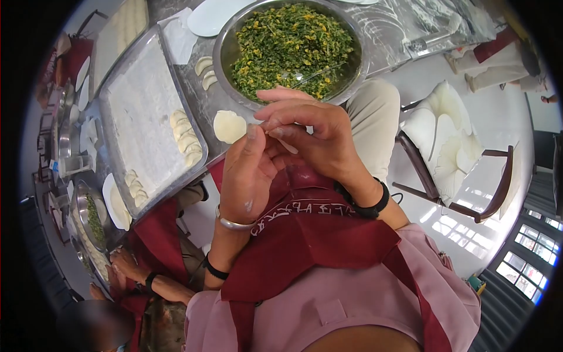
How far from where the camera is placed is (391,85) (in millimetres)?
344

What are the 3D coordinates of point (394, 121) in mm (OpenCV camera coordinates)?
(235, -127, 365)

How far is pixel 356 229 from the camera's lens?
0.776ft

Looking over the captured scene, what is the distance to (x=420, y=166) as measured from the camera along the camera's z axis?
56.1cm

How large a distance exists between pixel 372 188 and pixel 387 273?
11.6 centimetres

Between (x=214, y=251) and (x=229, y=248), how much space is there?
2.7 cm

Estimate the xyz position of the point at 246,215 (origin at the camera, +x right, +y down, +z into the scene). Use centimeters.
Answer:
(-5.7, 4.7, 20.6)

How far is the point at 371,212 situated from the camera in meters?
0.252

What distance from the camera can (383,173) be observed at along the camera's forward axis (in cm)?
41.1

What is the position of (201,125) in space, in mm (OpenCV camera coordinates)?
(-210, -114, 361)

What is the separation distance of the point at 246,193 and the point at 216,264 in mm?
145

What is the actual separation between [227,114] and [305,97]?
22.2 centimetres

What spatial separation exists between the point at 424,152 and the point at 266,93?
57.2 cm

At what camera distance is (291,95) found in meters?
0.198

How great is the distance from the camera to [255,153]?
17.6 centimetres

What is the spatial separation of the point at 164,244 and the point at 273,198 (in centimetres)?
46.6

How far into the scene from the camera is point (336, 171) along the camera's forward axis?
7.99 inches

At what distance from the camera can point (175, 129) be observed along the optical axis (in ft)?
1.094
